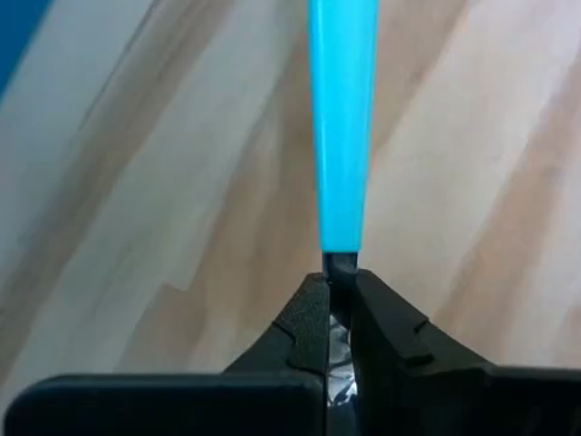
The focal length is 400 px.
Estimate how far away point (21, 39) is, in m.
0.112
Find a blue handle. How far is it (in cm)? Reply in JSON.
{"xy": [343, 12], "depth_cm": 8.8}
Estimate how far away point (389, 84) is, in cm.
12.9
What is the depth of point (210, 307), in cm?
12.4
